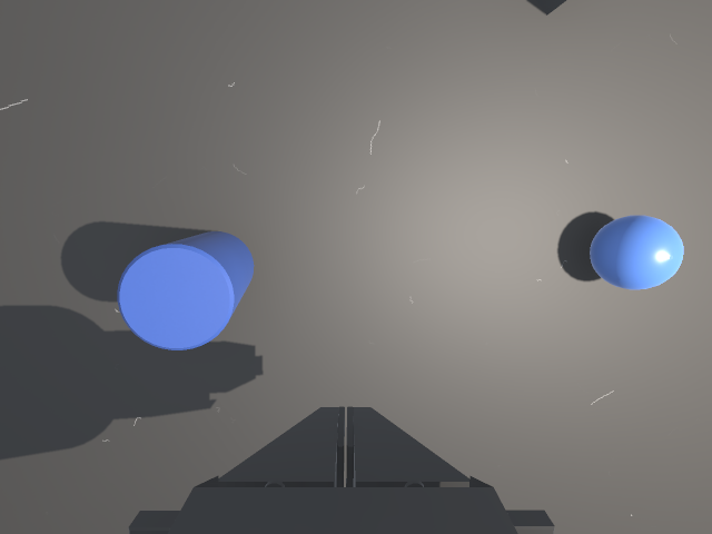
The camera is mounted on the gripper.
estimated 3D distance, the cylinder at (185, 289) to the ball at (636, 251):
21.8 centimetres
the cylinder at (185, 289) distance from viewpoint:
12.3 centimetres
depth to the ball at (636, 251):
19.4 centimetres
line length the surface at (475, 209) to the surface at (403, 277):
5.8 centimetres
